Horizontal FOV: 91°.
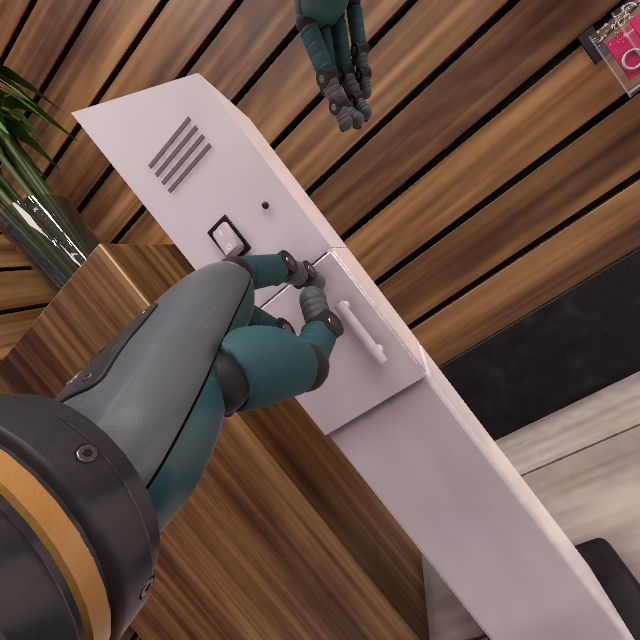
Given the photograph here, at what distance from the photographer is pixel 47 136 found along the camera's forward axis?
665mm

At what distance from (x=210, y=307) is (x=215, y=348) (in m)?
0.016

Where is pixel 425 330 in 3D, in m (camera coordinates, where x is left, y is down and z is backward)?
(-0.198, 0.020, -0.584)

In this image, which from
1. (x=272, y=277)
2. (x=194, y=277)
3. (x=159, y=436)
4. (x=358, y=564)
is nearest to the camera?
(x=159, y=436)

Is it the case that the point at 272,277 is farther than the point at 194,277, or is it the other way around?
the point at 272,277

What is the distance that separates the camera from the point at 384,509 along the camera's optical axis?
0.488m

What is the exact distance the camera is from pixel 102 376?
78 millimetres

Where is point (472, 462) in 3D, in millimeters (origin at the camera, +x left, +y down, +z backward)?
(-119, 111, -242)

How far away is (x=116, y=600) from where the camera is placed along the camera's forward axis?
0.181ft

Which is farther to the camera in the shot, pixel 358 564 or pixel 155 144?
pixel 358 564

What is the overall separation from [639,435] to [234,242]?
587 millimetres

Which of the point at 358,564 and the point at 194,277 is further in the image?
the point at 358,564

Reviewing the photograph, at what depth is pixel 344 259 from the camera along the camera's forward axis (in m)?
0.244

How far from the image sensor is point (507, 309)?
0.545 metres

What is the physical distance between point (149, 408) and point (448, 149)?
1.963 ft

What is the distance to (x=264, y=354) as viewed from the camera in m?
0.101

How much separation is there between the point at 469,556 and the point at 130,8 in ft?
3.124

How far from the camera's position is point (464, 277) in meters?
0.549

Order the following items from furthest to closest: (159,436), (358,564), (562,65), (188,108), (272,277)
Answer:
(562,65) → (358,564) → (188,108) → (272,277) → (159,436)

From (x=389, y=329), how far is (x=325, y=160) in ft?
1.443

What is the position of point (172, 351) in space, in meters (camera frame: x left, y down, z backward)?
(0.040, 0.009, -0.084)

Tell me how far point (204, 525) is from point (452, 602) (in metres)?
0.341

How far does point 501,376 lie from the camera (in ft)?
1.868
